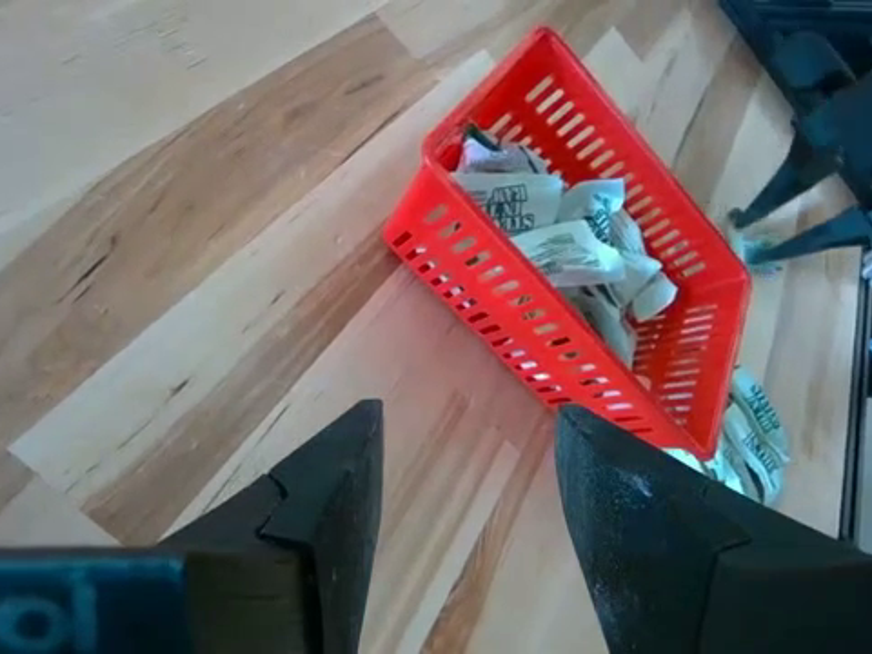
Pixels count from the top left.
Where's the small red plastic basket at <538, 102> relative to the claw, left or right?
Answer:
right
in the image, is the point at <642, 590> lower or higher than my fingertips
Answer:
lower
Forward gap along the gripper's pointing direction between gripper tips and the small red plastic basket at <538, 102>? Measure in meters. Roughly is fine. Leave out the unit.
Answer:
0.18
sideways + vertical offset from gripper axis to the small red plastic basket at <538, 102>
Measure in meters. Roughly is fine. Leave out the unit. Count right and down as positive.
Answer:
[0.04, -0.06]
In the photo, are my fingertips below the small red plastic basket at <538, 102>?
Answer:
yes
